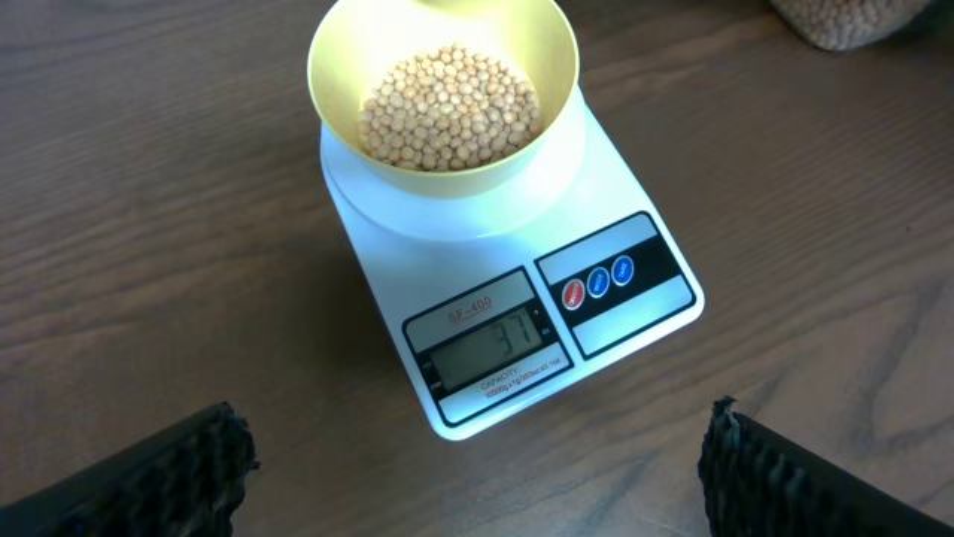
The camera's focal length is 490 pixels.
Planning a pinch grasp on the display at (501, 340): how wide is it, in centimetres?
That'd be about 2.0 centimetres.

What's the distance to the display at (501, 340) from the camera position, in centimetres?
Looks like 23.4 centimetres.

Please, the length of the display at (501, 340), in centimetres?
About 5.0 centimetres, I think.

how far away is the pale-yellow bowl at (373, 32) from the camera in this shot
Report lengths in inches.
I'd estimate 9.3 inches.

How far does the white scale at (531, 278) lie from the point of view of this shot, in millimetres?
Approximately 242 millimetres.

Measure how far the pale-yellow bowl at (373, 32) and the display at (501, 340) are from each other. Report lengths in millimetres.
That's roughly 164 millimetres.

